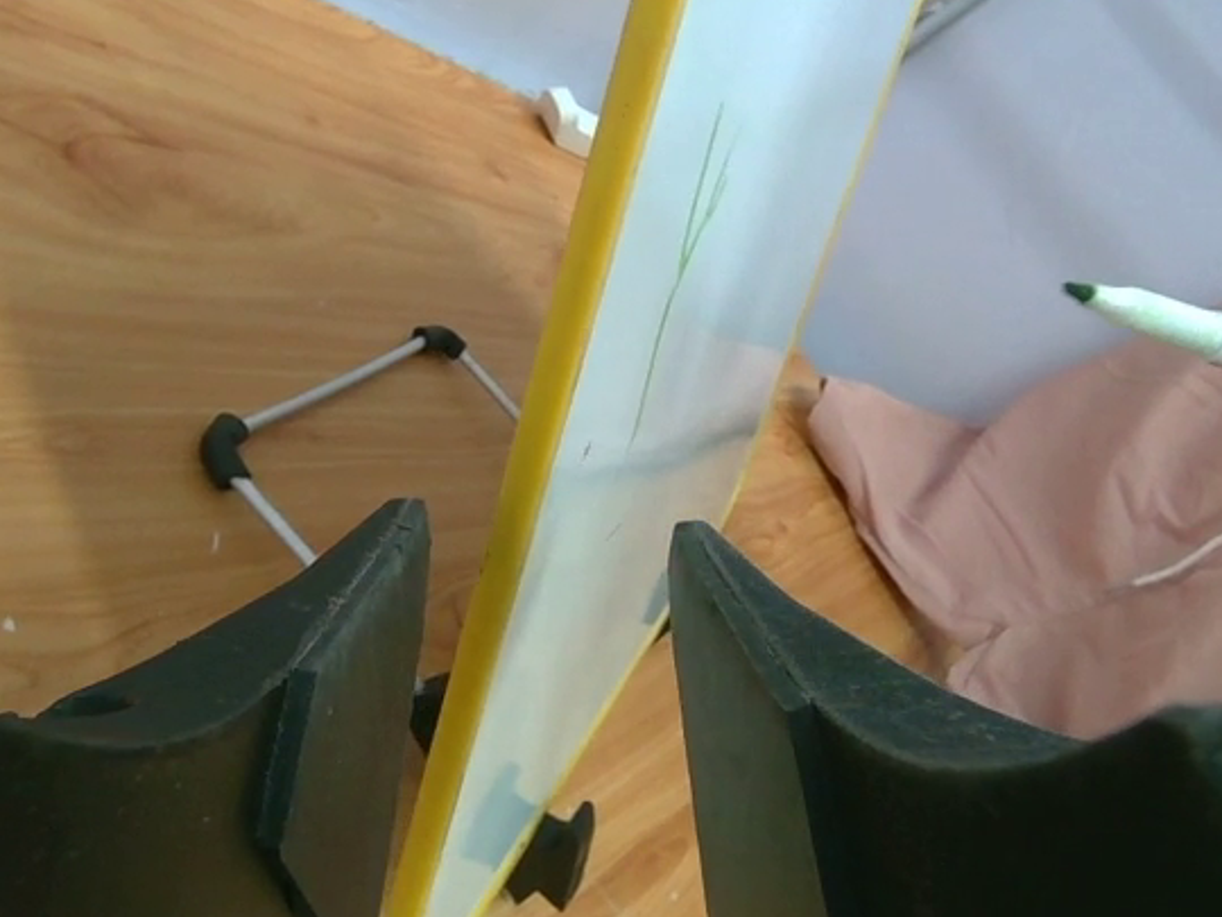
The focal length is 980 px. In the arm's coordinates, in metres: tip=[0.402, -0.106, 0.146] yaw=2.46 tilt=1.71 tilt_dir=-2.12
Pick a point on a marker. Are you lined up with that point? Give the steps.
Marker: pixel (1216, 333)
Going straight down, the gripper lands at: (113, 842)
Offset right in the image ≈ 0.088 m
Offset up in the image ≈ 0.050 m
Image right, in the arm's axes = (cos(yaw), sin(yaw)) = (cos(2.46), sin(2.46)) = (-0.777, 0.630)
Image up, in the arm's axes = (-sin(yaw), cos(yaw)) = (-0.630, -0.777)
Move = offset right × image right + offset up × image up = 0.088 × (-0.777, 0.630) + 0.050 × (-0.630, -0.777) = (-0.100, 0.017) m
Goal = tip + move = (0.402, -0.106) + (-0.100, 0.017) = (0.302, -0.089) m
Distance to move = √((-0.100)² + 0.017²) = 0.101 m
Lined up (within 0.02 m)? 0.101 ≥ 0.02, so no
